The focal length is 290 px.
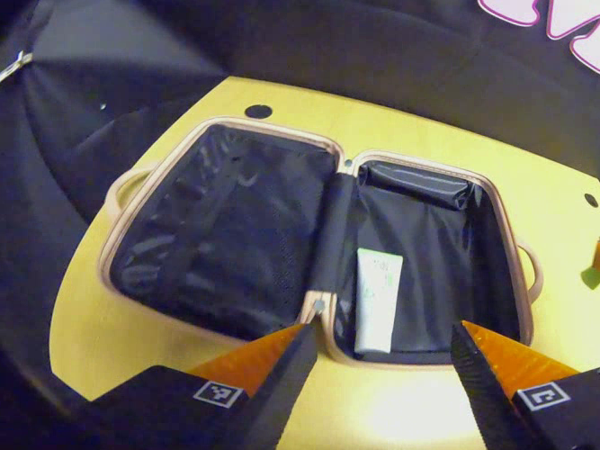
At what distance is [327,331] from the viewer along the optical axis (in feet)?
0.828

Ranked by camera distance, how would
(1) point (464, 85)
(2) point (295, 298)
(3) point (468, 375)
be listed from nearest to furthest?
(3) point (468, 375)
(2) point (295, 298)
(1) point (464, 85)

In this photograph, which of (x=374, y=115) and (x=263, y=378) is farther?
(x=374, y=115)

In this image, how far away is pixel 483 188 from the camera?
349 mm

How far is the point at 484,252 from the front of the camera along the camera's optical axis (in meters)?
0.322

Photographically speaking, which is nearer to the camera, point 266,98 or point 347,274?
point 347,274

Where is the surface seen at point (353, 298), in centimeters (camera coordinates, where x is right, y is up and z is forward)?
(5.4, -9.1, 30.1)

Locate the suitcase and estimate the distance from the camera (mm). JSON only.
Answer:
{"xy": [315, 247], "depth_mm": 307}

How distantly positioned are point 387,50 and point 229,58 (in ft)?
1.016

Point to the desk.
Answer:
(388, 417)

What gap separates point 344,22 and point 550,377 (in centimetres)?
51.6

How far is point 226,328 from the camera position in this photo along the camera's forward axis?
0.876 feet

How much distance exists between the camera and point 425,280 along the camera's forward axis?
323mm

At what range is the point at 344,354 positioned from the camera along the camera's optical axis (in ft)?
0.812

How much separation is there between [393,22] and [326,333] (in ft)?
1.594

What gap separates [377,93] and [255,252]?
0.405 metres

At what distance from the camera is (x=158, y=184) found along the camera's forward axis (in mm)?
326

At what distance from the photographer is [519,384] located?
0.063 m

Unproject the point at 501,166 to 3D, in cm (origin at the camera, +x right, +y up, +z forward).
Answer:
(40.7, 13.2, 47.1)
